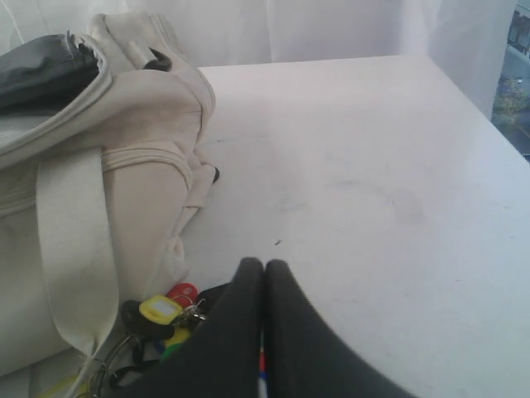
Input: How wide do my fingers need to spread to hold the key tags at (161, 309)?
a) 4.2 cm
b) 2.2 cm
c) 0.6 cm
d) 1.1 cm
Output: b)
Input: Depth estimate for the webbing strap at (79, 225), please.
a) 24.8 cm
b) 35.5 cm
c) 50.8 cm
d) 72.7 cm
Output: a)
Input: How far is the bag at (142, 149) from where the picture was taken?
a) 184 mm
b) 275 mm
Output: b)
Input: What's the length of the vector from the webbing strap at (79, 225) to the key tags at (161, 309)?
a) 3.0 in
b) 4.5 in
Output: a)
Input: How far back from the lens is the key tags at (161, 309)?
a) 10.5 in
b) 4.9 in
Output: a)
